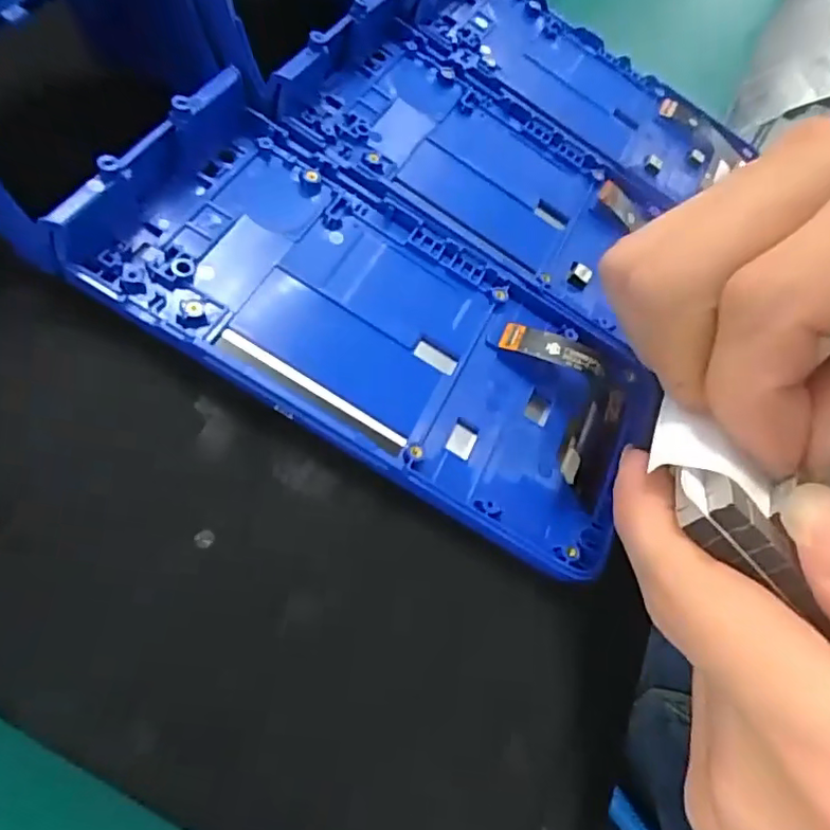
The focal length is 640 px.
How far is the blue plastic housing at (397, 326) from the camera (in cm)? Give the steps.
Opposite edges: (78, 209), (611, 540)
True size: about 18.1 cm
Apparent size = sqrt((611 - 78)^2 + (540 - 209)^2) = 627 px
Depth = focal length * true size / apparent size = 640 * 18.1 / 627 = 18.5 cm
